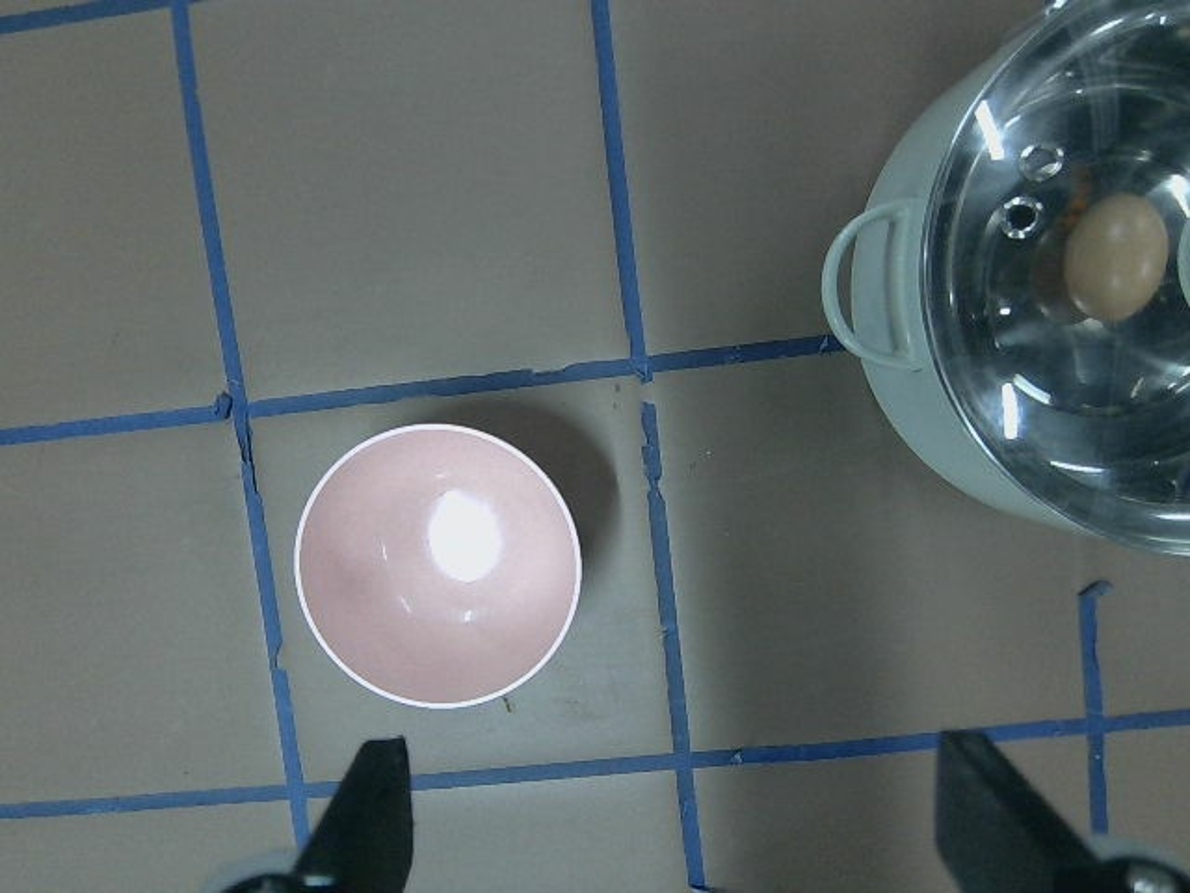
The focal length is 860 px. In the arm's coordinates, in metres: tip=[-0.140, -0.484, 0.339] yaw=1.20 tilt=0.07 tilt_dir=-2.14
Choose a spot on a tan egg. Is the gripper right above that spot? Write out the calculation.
Tan egg: at (1118, 250)
Where the gripper would land: (659, 493)
Offset right in the image ≈ 0.211 m
Offset up in the image ≈ 0.126 m
Image right, in the arm's axes = (cos(yaw), sin(yaw)) = (cos(1.20), sin(1.20)) = (0.362, 0.932)
Image up, in the arm's axes = (-sin(yaw), cos(yaw)) = (-0.932, 0.362)
Move = offset right × image right + offset up × image up = 0.211 × (0.362, 0.932) + 0.126 × (-0.932, 0.362) = (-0.041, 0.242) m
New position = tip + move = (-0.140, -0.484) + (-0.041, 0.242) = (-0.181, -0.242) m
Length of the move = √((-0.041)² + 0.242²) = 0.245 m
Lined up (within 0.02 m)? 0.245 ≥ 0.02, so no
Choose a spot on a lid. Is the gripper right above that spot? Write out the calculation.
Lid: at (1060, 205)
Where the gripper would land: (659, 493)
Offset right in the image ≈ 0.197 m
Offset up in the image ≈ 0.151 m
Image right, in the arm's axes = (cos(yaw), sin(yaw)) = (cos(1.20), sin(1.20)) = (0.362, 0.932)
Image up, in the arm's axes = (-sin(yaw), cos(yaw)) = (-0.932, 0.362)
Move = offset right × image right + offset up × image up = 0.197 × (0.362, 0.932) + 0.151 × (-0.932, 0.362) = (-0.069, 0.238) m
New position = tip + move = (-0.140, -0.484) + (-0.069, 0.238) = (-0.209, -0.246) m
Length of the move = √((-0.069)² + 0.238²) = 0.248 m
Lined up (within 0.02 m)? 0.248 ≥ 0.02, so no
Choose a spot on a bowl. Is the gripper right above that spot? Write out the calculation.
Bowl: at (439, 562)
Where the gripper would land: (659, 493)
Offset right in the image ≈ -0.129 m
Offset up in the image ≈ -0.040 m
Image right, in the arm's axes = (cos(yaw), sin(yaw)) = (cos(1.20), sin(1.20)) = (0.362, 0.932)
Image up, in the arm's axes = (-sin(yaw), cos(yaw)) = (-0.932, 0.362)
Move = offset right × image right + offset up × image up = -0.129 × (0.362, 0.932) + (-0.040) × (-0.932, 0.362) = (-0.009, -0.135) m
New position = tip + move = (-0.140, -0.484) + (-0.009, -0.135) = (-0.149, -0.619) m
Length of the move = √((-0.009)² + (-0.135)²) = 0.135 m
Lined up (within 0.02 m)? 0.135 ≥ 0.02, so no
